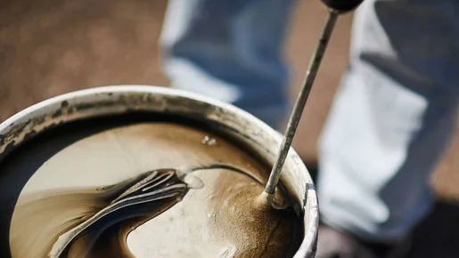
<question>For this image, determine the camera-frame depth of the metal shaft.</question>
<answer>0.789 meters.</answer>
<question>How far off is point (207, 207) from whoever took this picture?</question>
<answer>0.867 meters.</answer>
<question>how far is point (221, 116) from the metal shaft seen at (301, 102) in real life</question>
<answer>0.163 meters.</answer>
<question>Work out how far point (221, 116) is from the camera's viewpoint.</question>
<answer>0.930 meters.</answer>
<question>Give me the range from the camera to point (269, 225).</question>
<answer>0.857 meters.</answer>
